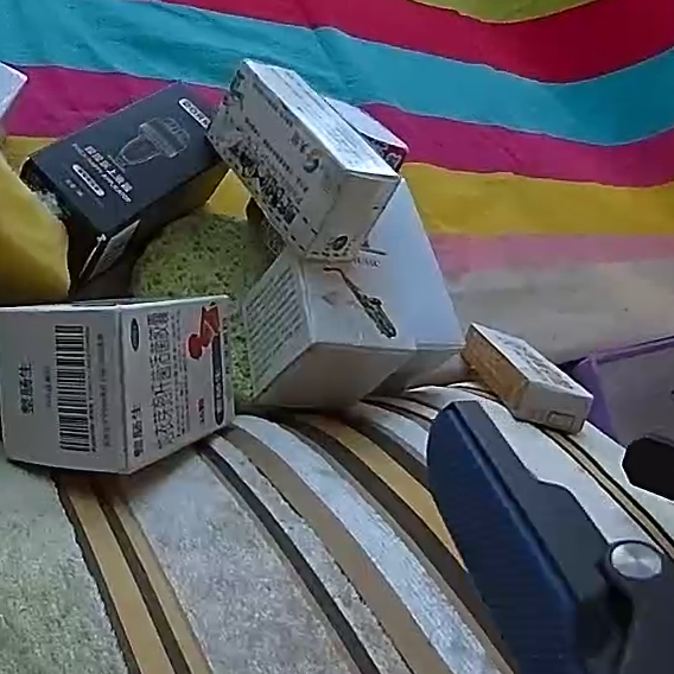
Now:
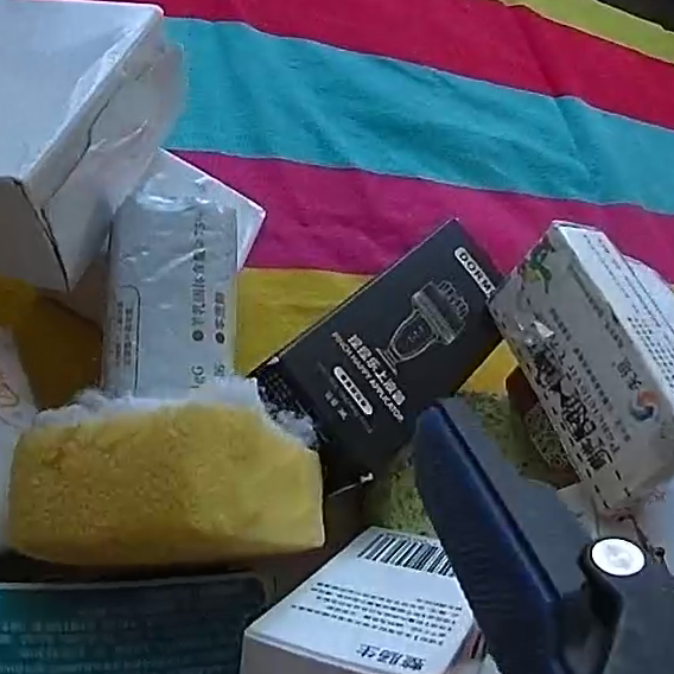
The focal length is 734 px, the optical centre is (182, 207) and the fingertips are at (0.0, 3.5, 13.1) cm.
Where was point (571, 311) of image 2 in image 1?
[257, 115]
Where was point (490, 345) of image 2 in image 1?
[216, 167]
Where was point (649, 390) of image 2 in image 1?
[315, 148]
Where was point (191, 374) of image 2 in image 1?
out of view
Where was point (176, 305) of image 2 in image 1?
out of view
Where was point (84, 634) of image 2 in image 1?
out of view
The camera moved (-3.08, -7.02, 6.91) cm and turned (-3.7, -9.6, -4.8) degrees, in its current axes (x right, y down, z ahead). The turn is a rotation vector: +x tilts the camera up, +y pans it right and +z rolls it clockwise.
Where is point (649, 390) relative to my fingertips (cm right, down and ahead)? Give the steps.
Match in image 1: (315, 148)
Lens distortion: too large to triangulate
Depth ≈ 14.3 cm
Right of the camera ≈ 11.0 cm
Down from the camera ≈ 4.3 cm
From the fingertips = (right, down, depth) − fingertips = (11.0, 4.3, 14.3) − (0.0, 3.5, 13.1) = (11.0, 0.8, 1.2) cm
Between the fingers? no
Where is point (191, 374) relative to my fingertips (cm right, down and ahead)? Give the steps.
Match in image 1: out of view, so can't triangulate
Depth ≈ 14.4 cm
Right of the camera = (x − centre x) × depth ÷ focal length = (191 − 182) × 14.4 ÷ 734 = 0.2 cm
Down from the camera = (y − centre y) × depth ÷ focal length = (374 − 207) × 14.4 ÷ 734 = 3.3 cm
From the fingertips = (right, down, depth) − fingertips = (0.2, 3.3, 14.4) − (0.0, 3.5, 13.1) = (0.2, -0.2, 1.3) cm
Between the fingers? maybe
